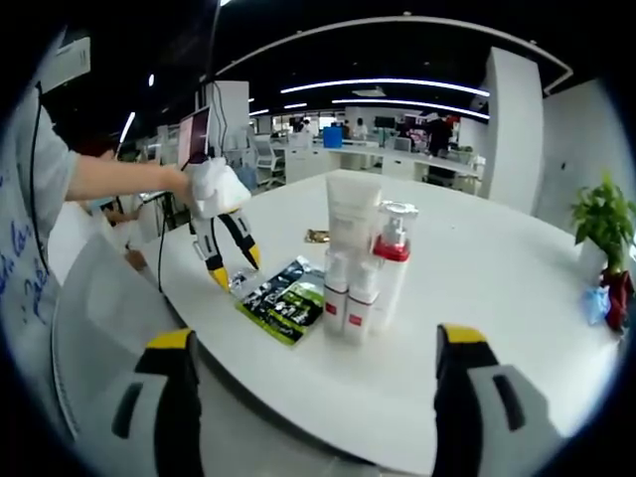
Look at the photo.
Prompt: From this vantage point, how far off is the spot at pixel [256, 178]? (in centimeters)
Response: 356.4

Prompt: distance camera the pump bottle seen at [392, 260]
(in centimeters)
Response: 19.0

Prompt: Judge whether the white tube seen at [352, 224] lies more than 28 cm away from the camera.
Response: No

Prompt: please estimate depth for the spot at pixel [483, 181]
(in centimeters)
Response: 206.9

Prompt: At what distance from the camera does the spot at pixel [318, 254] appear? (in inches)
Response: 16.4

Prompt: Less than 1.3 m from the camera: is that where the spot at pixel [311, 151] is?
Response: No

